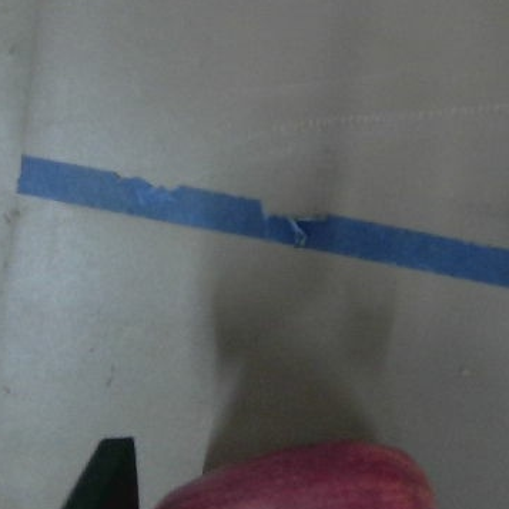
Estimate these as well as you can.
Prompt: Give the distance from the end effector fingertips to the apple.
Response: approximately 2.1 centimetres

